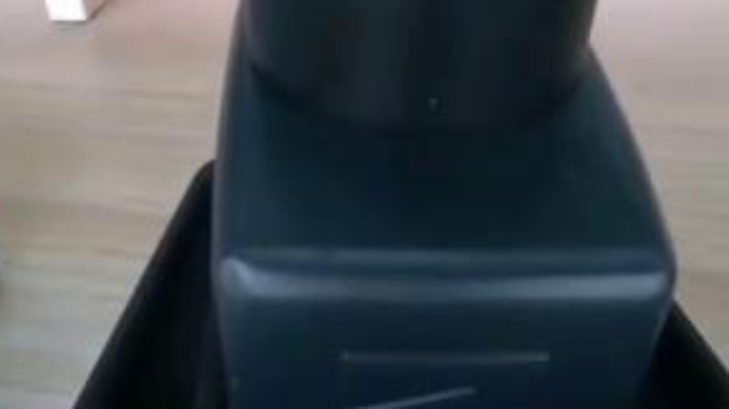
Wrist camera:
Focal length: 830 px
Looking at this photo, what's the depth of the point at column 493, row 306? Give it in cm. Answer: 6.6
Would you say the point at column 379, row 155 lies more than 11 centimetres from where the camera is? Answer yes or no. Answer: no
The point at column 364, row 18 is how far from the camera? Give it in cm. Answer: 6.9
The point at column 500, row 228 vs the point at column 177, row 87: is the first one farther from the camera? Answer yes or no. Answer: no
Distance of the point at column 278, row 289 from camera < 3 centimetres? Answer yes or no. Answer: no
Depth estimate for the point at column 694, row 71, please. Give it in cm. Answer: 28.6
